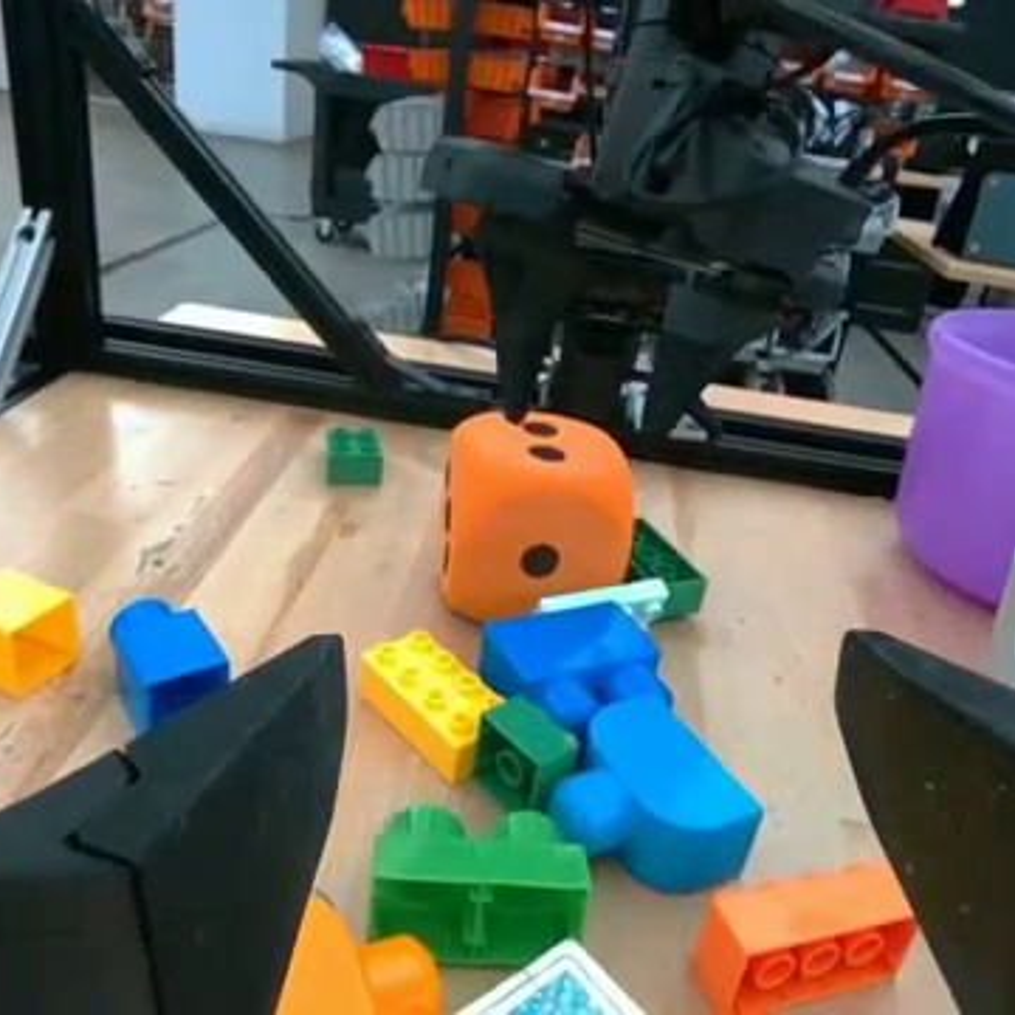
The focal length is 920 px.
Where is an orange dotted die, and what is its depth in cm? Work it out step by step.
Location: (537, 508)
Edge pixels: (444, 515), (632, 515)
Apparent size = 632 − 444 = 188 px
Physical size ≈ 8.4 cm
Distance from the camera = focal length × physical size / apparent size = 920 × 8.4 / 188 = 41.1 cm
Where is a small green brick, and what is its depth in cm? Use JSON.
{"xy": [356, 449], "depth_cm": 53.1}
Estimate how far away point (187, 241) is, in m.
3.78
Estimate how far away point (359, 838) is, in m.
0.30
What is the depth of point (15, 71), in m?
0.54
